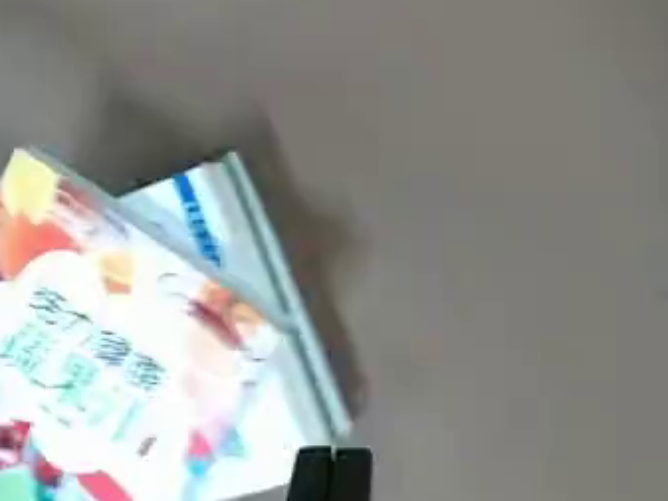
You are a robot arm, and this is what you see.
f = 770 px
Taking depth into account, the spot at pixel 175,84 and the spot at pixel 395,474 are 256 mm apart.
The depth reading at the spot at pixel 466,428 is 431 mm.
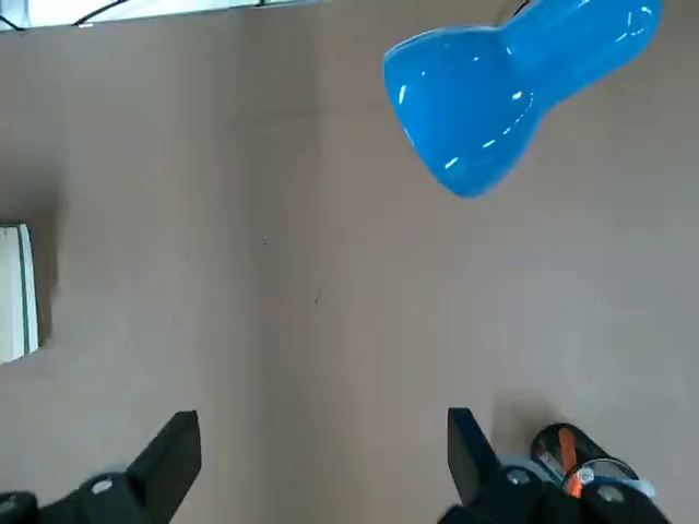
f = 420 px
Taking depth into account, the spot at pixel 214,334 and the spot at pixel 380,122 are 352 mm apart.
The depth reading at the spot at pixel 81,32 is 542 mm.
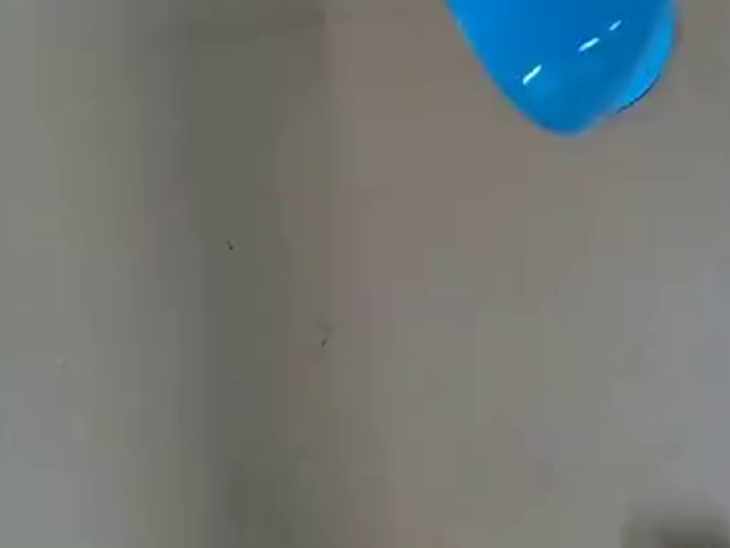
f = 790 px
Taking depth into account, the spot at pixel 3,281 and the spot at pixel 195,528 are 236 mm apart.
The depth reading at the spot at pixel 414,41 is 597 mm.
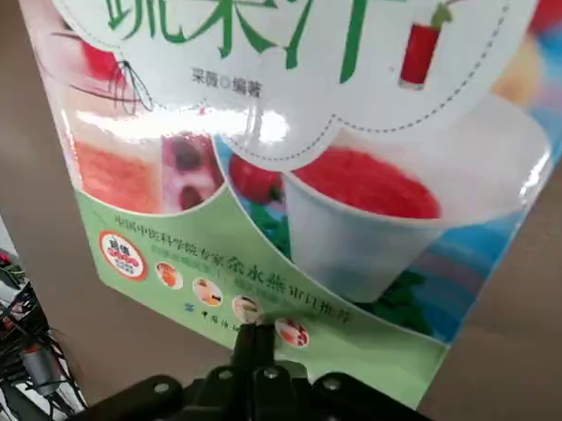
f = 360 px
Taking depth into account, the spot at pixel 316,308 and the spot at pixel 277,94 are 90 mm apart.
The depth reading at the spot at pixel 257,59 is 118 mm.
